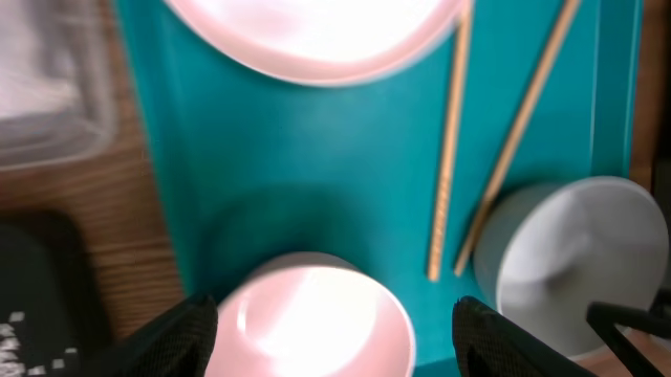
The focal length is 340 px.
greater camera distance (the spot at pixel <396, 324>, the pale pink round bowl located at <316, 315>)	The pale pink round bowl located at <316, 315>
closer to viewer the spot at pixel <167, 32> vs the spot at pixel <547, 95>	The spot at pixel <167, 32>
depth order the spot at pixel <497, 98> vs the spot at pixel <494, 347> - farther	The spot at pixel <497, 98>
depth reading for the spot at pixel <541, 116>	22.8 cm
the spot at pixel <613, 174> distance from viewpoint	23.7 cm
